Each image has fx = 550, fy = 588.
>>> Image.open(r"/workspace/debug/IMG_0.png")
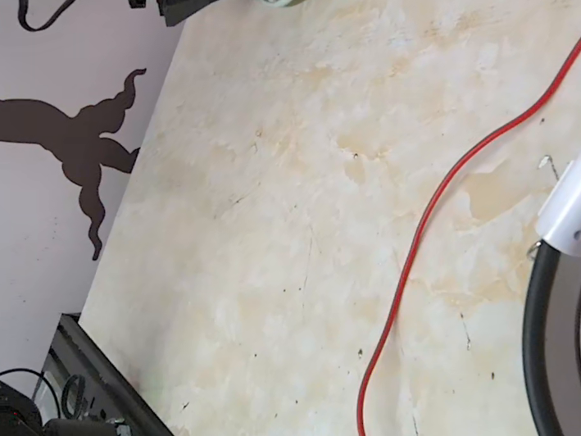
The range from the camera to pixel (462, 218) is 29 cm.
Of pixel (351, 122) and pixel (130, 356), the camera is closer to pixel (351, 122).
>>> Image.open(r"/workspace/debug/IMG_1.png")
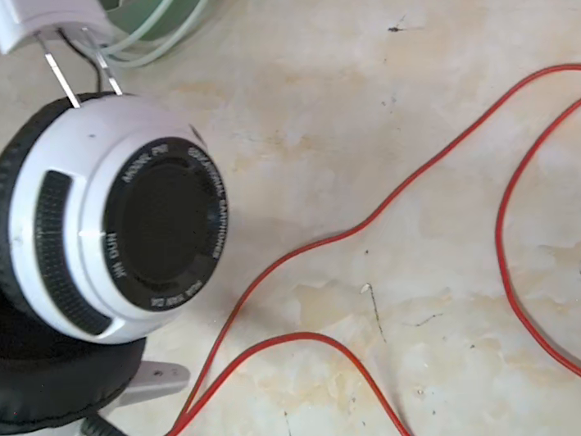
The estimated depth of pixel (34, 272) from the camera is 21 cm.
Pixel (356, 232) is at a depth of 35 cm.
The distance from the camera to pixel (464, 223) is 32 cm.
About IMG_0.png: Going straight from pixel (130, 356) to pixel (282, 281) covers 24 cm.
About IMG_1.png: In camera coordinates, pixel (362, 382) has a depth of 32 cm.
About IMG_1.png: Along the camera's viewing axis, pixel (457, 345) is 30 cm out.
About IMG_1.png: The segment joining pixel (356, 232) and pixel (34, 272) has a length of 19 cm.
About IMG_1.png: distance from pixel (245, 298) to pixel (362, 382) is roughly 10 cm
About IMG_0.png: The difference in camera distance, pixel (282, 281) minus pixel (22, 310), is -36 cm.
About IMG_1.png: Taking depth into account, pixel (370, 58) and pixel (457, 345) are 20 cm apart.
